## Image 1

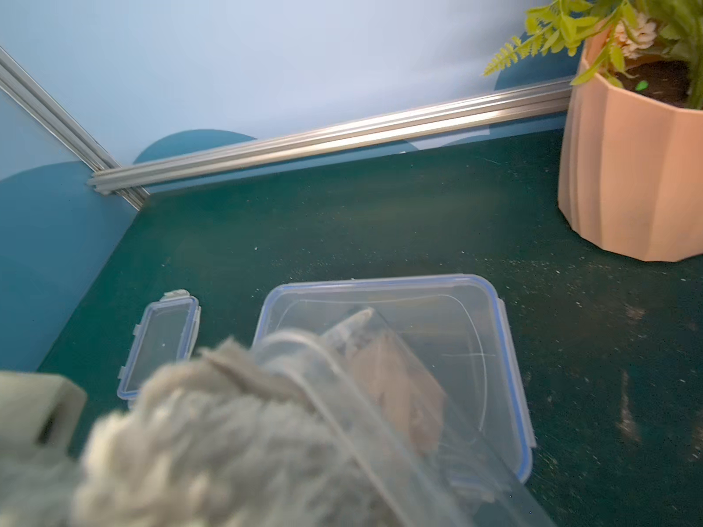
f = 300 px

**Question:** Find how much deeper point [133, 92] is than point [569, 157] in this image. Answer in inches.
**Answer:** ~6.4 inches

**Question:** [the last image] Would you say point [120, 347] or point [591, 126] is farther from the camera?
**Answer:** point [120, 347]

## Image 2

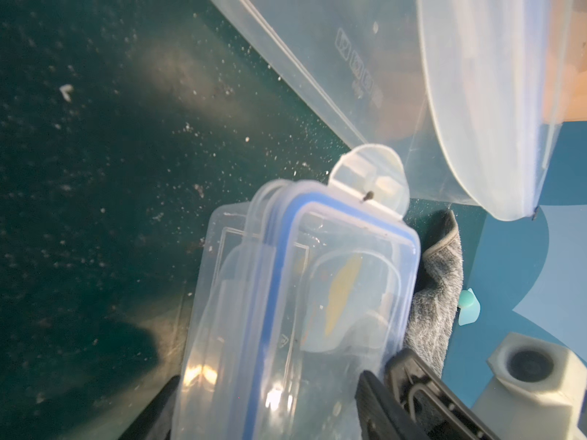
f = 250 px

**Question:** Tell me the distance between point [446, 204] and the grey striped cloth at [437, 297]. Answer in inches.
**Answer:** ~4.5 inches

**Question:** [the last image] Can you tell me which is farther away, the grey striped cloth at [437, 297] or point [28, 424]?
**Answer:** the grey striped cloth at [437, 297]

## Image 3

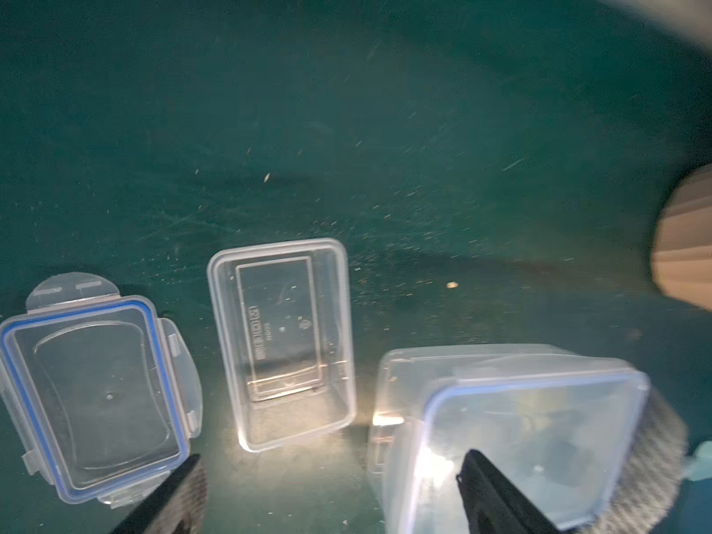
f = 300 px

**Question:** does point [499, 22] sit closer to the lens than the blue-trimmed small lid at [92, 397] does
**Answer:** nope

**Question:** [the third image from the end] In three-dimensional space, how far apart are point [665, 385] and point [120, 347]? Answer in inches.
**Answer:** ~26.6 inches

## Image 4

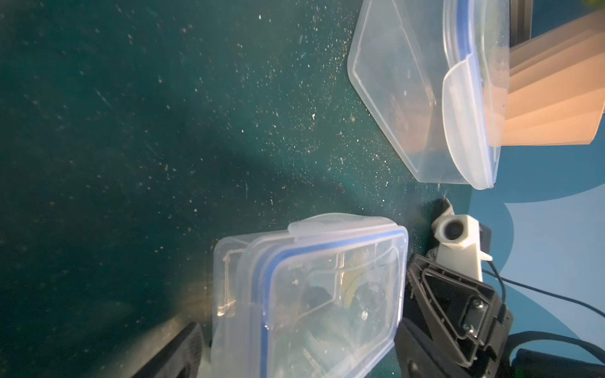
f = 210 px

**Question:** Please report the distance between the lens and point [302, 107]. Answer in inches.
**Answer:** ~5.9 inches

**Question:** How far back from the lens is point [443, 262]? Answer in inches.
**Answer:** ~9.2 inches

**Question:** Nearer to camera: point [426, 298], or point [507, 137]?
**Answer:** point [426, 298]

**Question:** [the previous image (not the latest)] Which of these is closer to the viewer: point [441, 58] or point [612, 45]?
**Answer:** point [441, 58]

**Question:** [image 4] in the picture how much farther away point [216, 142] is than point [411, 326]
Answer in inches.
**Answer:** ~1.0 inches

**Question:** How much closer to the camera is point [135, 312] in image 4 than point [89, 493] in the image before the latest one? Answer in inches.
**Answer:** 4.1 inches

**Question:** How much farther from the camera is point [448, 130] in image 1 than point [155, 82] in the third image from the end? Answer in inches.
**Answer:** 14.9 inches

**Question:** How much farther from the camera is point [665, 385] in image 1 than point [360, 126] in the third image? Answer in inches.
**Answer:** 2.3 inches

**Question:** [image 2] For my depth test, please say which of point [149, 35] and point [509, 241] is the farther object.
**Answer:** point [509, 241]

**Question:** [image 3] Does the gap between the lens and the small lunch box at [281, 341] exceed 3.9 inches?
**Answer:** yep

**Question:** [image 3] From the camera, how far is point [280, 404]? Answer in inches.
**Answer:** ~9.4 inches

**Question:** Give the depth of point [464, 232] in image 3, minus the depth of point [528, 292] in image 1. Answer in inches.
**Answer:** -3.3 inches

